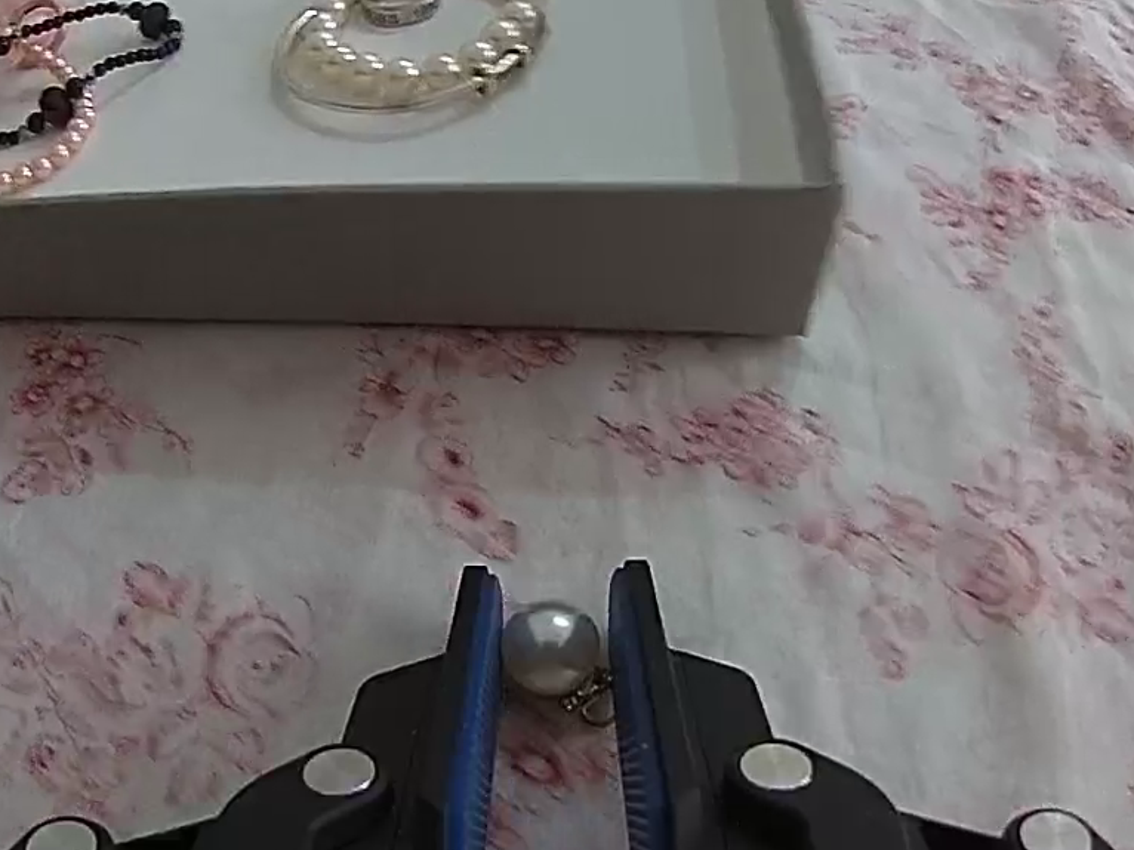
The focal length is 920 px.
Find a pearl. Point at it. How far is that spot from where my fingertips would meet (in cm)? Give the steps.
Where the fingertips would meet: at (564, 618), depth ≈ 12.9 cm
Pearl: at (545, 644), depth ≈ 11.9 cm
Forward = object depth − fingertip depth = 11.9 − 12.9 = -1.0 cm
Right of the fingertips ≈ -0.3 cm
Down from the fingertips ≈ 0.1 cm
Distance = √(forward² + right² + down²) = √((-1.0)² + (-0.3)² + 0.1²) = 1.0 cm
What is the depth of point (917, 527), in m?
0.136
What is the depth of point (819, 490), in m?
0.142
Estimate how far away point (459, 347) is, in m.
0.162
